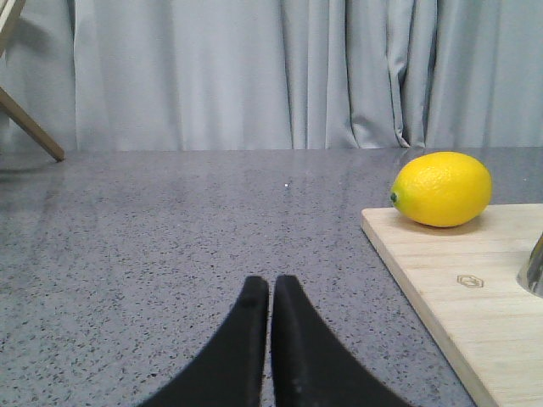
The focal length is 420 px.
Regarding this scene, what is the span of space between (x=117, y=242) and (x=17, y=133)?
467 millimetres

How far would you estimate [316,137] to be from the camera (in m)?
0.740

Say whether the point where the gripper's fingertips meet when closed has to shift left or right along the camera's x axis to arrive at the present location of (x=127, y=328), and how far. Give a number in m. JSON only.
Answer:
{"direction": "left", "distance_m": 0.095}

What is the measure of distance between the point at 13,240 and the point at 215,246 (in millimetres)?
198

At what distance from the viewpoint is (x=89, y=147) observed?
0.740 m

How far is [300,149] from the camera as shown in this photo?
0.745 m

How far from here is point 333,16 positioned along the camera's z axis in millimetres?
662

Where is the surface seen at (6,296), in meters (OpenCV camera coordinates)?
(-0.198, 0.082, 0.315)

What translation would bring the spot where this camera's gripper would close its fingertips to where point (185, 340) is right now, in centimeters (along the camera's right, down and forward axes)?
(-5.4, 6.4, 14.8)

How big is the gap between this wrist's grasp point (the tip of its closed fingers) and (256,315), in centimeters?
2.8

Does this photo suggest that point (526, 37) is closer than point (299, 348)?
No

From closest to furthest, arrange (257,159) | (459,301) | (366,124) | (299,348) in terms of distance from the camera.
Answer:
(299,348) → (459,301) → (257,159) → (366,124)

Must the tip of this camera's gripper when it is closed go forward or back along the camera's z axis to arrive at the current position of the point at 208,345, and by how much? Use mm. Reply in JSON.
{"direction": "back", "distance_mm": 38}

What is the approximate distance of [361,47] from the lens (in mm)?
686

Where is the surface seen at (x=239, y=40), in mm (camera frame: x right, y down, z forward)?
(-53, -240, 687)

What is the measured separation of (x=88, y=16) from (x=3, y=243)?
41.2cm

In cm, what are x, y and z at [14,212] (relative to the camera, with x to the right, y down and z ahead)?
(-29.0, 2.9, 47.7)

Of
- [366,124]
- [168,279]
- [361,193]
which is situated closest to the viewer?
[168,279]

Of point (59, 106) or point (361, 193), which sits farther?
point (59, 106)

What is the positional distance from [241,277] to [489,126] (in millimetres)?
623

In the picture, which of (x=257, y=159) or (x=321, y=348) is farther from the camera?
(x=257, y=159)

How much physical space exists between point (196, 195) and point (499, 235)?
333 millimetres

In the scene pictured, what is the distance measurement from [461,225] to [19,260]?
39.4 centimetres

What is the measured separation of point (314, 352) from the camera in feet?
0.252

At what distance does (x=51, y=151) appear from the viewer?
0.651m

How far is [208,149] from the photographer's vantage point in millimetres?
752

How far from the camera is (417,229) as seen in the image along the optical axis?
374 mm
